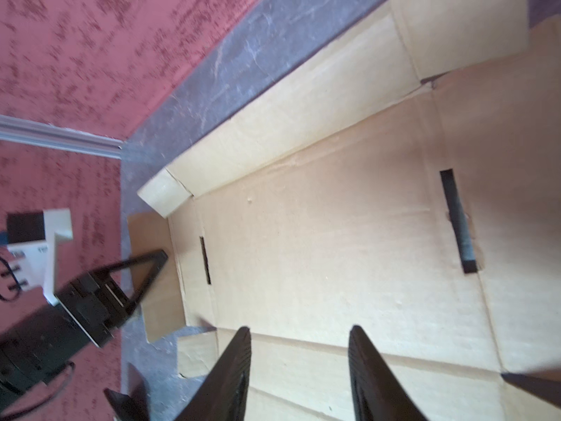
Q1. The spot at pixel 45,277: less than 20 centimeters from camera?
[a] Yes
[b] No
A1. b

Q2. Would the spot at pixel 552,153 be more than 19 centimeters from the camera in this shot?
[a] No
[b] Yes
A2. a

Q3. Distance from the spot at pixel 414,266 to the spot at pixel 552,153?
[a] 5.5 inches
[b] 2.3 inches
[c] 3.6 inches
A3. c

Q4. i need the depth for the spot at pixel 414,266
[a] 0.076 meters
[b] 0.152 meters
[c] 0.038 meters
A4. b

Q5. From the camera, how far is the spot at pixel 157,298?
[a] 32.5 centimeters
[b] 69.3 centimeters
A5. a

